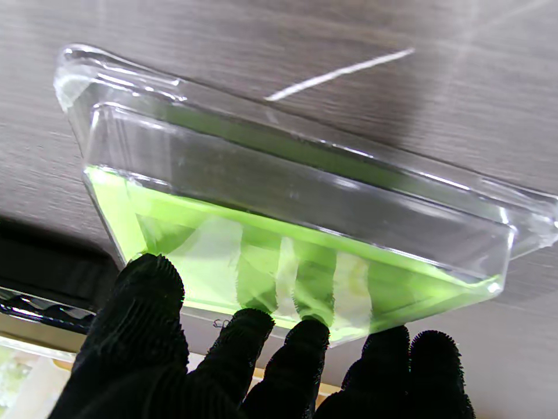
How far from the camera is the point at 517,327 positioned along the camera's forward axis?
0.581 feet

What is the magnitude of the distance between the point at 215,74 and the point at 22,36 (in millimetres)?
50

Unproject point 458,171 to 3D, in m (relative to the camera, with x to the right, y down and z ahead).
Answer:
(0.042, -0.009, 0.078)

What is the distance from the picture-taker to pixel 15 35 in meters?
0.076

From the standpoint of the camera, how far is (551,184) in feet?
0.287

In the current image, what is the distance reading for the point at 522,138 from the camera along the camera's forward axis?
0.077 metres

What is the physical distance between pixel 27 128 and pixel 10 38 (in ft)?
0.130

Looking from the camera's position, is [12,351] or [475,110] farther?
[12,351]

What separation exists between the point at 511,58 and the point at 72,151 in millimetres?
131

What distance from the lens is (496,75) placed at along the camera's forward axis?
66 mm

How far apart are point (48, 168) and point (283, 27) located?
11.6 centimetres

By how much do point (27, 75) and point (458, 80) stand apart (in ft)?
0.362

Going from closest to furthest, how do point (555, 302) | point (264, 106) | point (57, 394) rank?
point (264, 106), point (555, 302), point (57, 394)

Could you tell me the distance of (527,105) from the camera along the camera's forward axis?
0.070 meters

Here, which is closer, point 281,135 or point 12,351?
point 281,135

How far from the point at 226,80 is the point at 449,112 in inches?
2.04

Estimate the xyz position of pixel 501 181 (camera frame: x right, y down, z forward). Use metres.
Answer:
(0.059, -0.007, 0.088)

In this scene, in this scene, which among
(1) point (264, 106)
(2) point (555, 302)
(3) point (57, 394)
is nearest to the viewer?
(1) point (264, 106)

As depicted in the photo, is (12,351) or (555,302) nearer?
(555,302)

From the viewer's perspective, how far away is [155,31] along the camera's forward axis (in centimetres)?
7.0

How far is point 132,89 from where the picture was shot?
0.232 feet

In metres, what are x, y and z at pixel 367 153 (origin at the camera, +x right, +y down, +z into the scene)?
(0.020, -0.013, 0.076)

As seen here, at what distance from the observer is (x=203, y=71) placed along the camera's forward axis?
0.076 meters
